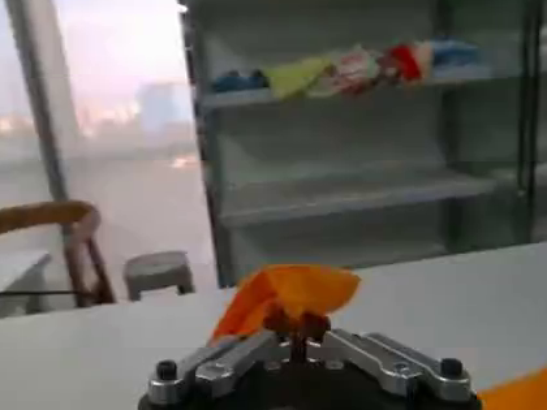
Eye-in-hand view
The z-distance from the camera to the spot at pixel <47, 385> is 46 cm.
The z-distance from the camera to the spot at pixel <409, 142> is 171 cm.
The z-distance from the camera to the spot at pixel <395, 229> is 175 cm.
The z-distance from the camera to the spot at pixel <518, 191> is 133 cm.
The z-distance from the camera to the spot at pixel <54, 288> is 163 cm.
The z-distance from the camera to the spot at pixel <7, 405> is 44 cm.
